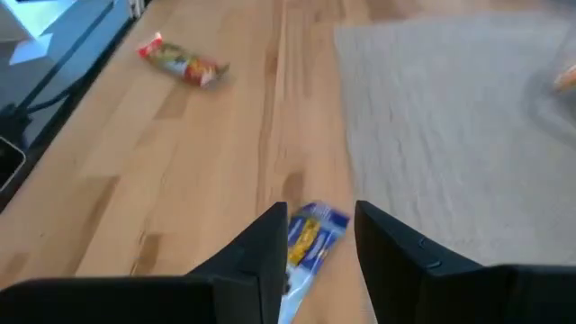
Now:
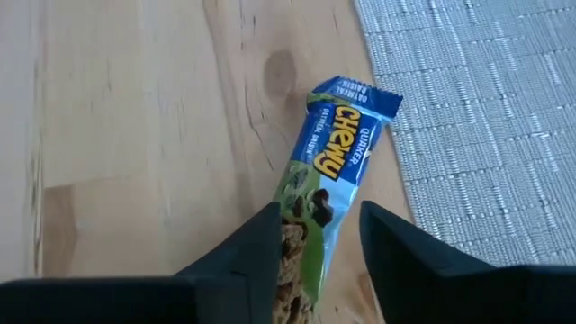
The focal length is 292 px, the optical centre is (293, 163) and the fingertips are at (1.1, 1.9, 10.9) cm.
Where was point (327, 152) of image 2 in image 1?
[295, 246]
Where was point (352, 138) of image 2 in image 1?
[311, 241]
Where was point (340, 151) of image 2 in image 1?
[303, 247]
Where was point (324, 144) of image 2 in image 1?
[295, 241]
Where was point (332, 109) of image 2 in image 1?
[303, 222]
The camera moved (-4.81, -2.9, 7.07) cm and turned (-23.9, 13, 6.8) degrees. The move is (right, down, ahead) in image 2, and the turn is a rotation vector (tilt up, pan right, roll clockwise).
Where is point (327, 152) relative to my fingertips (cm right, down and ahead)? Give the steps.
Same point in image 1: (295, 246)
Lens distortion: small
With the camera's turn undone = (295, 246) rotated by (23.9, -13, -6.8) degrees = (230, 125)
Disparity in x = 230 - 327 = -97 px
Pixels from centre = 230 - 293 = -63 px
Depth = (focal length * move right - pixels from centre * move ahead) / disparity = (292 * (-4.81) - (-63) * 7.07) / (-97) = (-1404.52 - (-445.41)) / (-97) = -959.11 / (-97) = 9.9 cm
Right of the camera = (x - centre x) * depth / focal length = (327 - 293) * 9.9 / 292 = 1.2 cm
Down from the camera = (y - centre y) * depth / focal length = (152 - 163) * 9.9 / 292 = -0.4 cm
From the fingertips = (right, down, depth) - fingertips = (1.2, -0.4, 9.9) - (1.1, 1.9, 10.9) = (0.1, -2.3, -1.0) cm
Between the fingers? no
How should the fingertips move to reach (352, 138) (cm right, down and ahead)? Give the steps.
Same point in image 1: (311, 241)
Lens distortion: small
With the camera's turn undone = (311, 241) rotated by (23.9, -13, -6.8) degrees = (246, 118)
Disparity in x = 246 - 352 = -106 px
Pixels from centre = 246 - 293 = -47 px
Depth = (focal length * move right - pixels from centre * move ahead) / disparity = (292 * (-4.81) - (-47) * 7.07) / (-106) = (-1404.52 - (-332.29)) / (-106) = -1072.23 / (-106) = 10.1 cm
Right of the camera = (x - centre x) * depth / focal length = (352 - 293) * 10.1 / 292 = 2.0 cm
Down from the camera = (y - centre y) * depth / focal length = (138 - 163) * 10.1 / 292 = -0.9 cm
From the fingertips = (right, down, depth) - fingertips = (2.0, -0.9, 10.1) - (1.1, 1.9, 10.9) = (0.9, -2.8, -0.8) cm
Between the fingers? no
